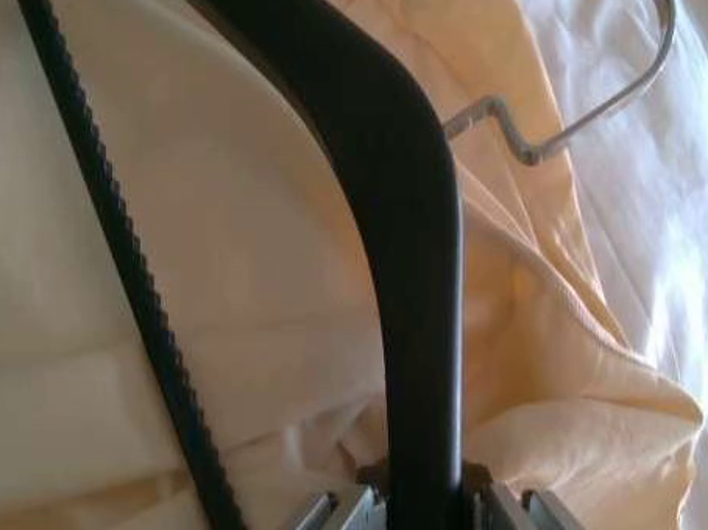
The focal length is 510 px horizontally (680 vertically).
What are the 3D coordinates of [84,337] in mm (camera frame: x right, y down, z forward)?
(-91, 19, 178)

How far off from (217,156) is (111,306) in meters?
0.069

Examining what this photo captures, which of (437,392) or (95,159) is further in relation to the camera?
(95,159)

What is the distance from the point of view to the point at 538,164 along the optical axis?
12.62 inches

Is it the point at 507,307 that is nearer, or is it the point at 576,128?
the point at 507,307

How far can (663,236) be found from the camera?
15.32 inches

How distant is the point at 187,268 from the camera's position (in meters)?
0.203

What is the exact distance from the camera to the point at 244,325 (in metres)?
0.204

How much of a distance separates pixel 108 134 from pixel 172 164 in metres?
0.024

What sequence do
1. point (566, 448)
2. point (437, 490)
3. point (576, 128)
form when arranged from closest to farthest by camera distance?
point (437, 490) < point (566, 448) < point (576, 128)

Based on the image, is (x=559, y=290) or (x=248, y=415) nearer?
(x=248, y=415)

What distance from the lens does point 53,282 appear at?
0.587 ft

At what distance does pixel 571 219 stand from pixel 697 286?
158 mm

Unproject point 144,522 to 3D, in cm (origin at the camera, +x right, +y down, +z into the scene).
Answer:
(-6.7, 6.2, 16.3)

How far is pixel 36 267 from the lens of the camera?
0.178 metres

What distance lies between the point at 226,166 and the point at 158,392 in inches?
3.22

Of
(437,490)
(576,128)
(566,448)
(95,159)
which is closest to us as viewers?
(437,490)

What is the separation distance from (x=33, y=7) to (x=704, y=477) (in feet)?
1.353

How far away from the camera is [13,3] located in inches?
8.35

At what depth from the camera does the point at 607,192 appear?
0.371 m

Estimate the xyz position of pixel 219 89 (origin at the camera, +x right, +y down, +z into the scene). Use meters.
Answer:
(-0.061, -0.060, 0.241)

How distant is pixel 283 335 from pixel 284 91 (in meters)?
0.071

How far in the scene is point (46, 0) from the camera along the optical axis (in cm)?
20.6
